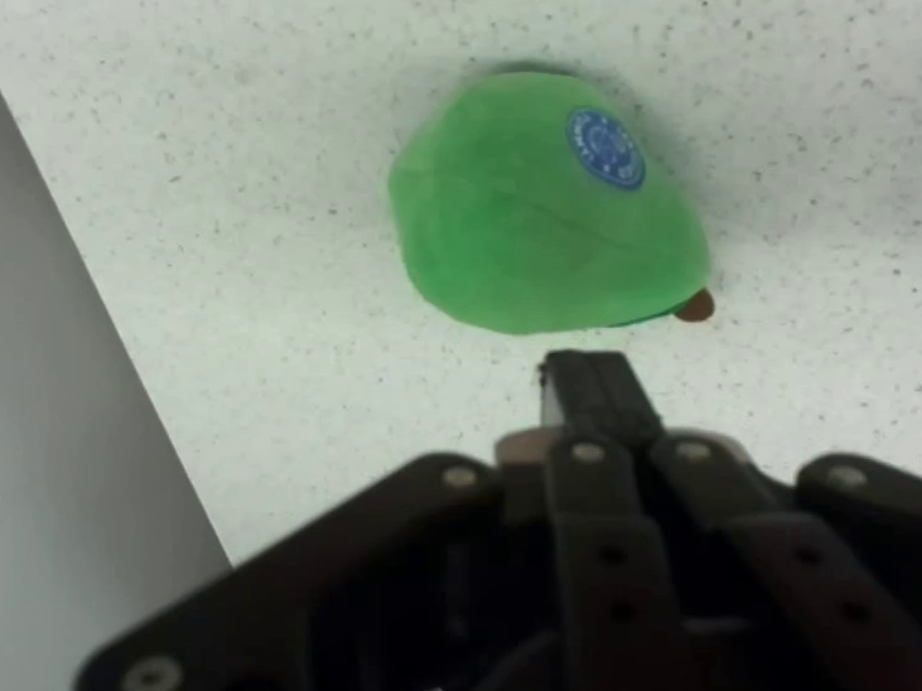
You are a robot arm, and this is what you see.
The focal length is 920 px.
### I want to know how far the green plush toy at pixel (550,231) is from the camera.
Approx. 20.5 cm

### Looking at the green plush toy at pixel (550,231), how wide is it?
Approx. 7.0 cm

